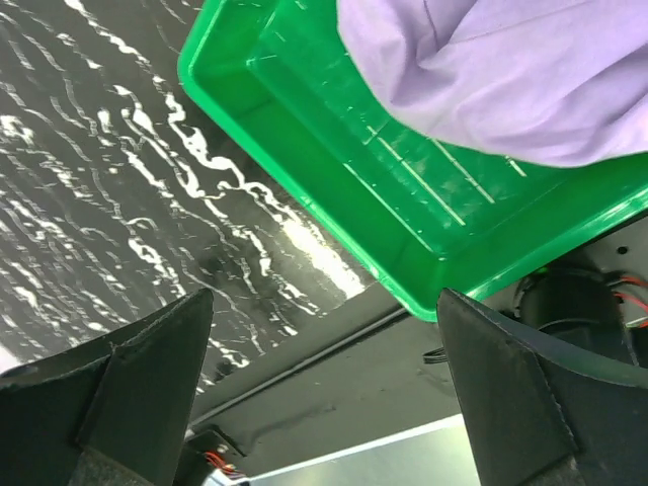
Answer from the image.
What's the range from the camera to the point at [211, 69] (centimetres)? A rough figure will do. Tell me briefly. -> In this image, the depth of the point at [211, 69] is roughly 26 cm.
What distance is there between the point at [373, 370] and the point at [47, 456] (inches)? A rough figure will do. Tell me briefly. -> The distance of the point at [373, 370] from the point at [47, 456] is about 15 in.
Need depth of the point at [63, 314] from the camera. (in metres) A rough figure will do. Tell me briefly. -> Measured from the camera, the point at [63, 314] is 0.61 m away.
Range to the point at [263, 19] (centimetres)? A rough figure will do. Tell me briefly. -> In this image, the depth of the point at [263, 19] is roughly 27 cm.
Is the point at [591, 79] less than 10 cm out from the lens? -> No.
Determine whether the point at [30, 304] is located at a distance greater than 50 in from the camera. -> No.
